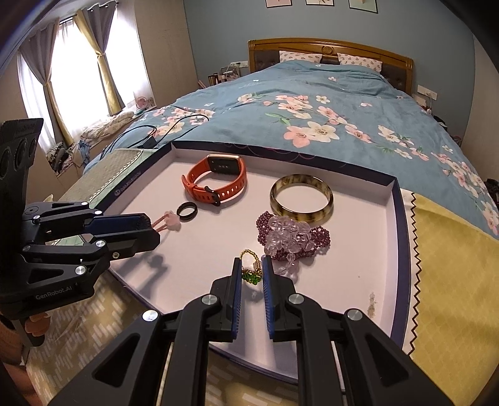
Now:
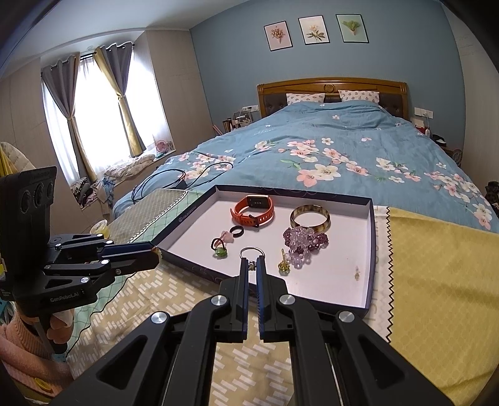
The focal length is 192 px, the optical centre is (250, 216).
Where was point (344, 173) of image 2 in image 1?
[344, 136]
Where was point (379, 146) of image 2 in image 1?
[381, 114]
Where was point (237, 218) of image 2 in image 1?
[189, 191]
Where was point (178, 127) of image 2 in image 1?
[161, 84]
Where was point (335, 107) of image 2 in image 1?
[333, 69]
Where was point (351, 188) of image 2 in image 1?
[354, 156]
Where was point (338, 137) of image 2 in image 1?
[335, 97]
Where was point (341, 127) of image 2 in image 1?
[338, 89]
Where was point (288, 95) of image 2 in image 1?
[281, 53]
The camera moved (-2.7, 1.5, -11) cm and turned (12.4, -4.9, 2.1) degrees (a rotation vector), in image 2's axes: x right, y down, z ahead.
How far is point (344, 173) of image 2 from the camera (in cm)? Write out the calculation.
Match in image 1: (344, 136)
Lens distortion: too large to triangulate
Estimated depth ≈ 53.8 cm
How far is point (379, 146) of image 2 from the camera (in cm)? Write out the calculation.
Match in image 1: (381, 114)
Lens distortion: too large to triangulate
Estimated depth ≈ 78.2 cm
